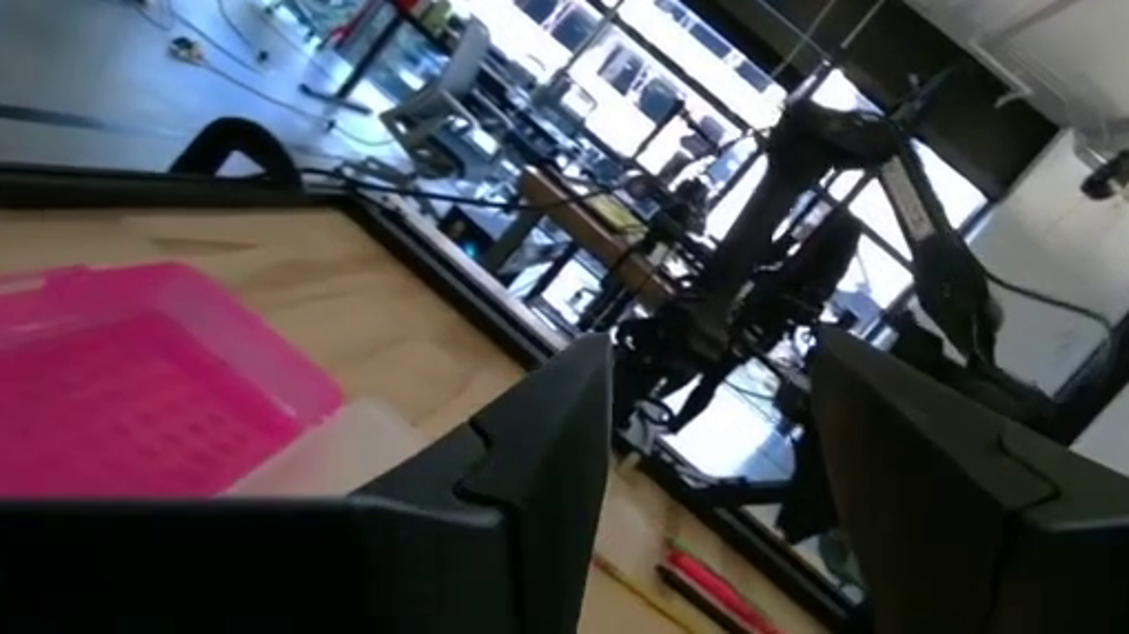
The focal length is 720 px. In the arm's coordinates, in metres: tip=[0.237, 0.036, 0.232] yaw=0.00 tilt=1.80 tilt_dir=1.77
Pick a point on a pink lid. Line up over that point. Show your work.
Pink lid: pixel (94, 391)
Going straight down, the gripper lands: below the image
Gap right in the image ≈ -0.171 m
Gap up in the image ≈ 0.228 m
Image right, in the arm's axes = (cos(yaw), sin(yaw)) = (cos(0.00), sin(0.00)) = (1.000, 0.000)
Image up, in the arm's axes = (-sin(yaw), cos(yaw)) = (0.000, 1.000)
Move = gap right × image right + gap up × image up = -0.171 × (1.000, 0.000) + 0.228 × (0.000, 1.000) = (-0.171, 0.228) m
New position = tip + move = (0.237, 0.036) + (-0.171, 0.228) = (0.066, 0.264) m
Length of the move = √((-0.171)² + 0.228²) = 0.285 m
Lined up to begin with (within 0.02 m)? 0.285 ≥ 0.02, so no
